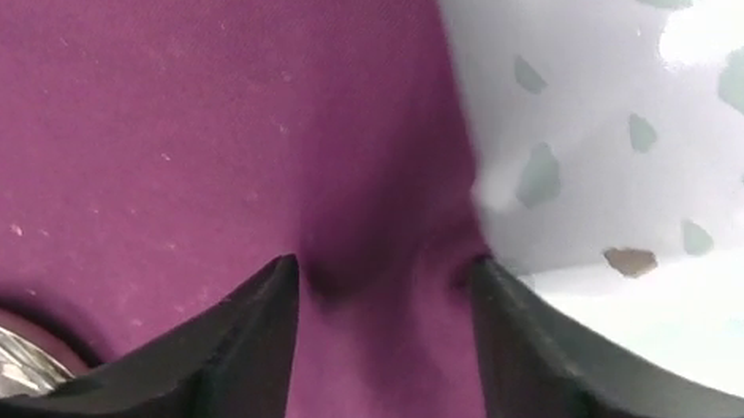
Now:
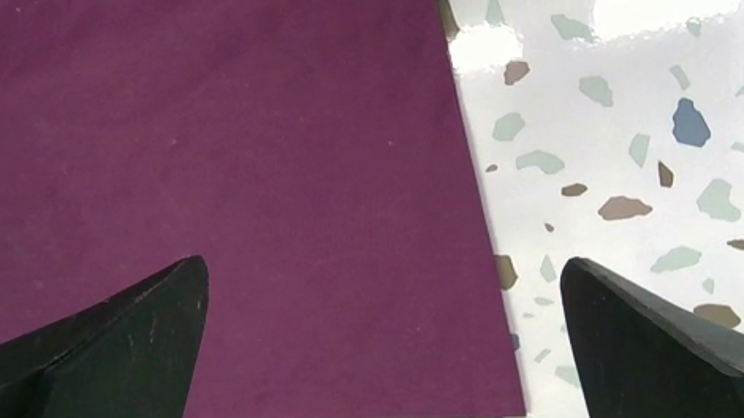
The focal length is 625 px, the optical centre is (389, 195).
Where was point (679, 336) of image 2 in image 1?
on the gripper
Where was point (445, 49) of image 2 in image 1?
out of view
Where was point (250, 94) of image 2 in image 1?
out of view
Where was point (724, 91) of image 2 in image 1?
out of view
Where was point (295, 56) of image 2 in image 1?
out of view
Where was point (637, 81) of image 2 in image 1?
out of view
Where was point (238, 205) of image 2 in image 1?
out of view
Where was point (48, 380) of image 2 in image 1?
on the gripper
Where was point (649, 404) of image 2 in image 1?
on the gripper
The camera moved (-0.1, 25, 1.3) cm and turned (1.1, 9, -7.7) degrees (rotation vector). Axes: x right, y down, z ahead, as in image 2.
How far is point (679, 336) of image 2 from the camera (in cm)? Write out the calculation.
In image 1: it moves with the camera, so can't triangulate
Depth ≈ 9.3 cm
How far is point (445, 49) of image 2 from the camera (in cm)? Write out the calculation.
In image 1: out of view, so can't triangulate
Depth ≈ 23.8 cm
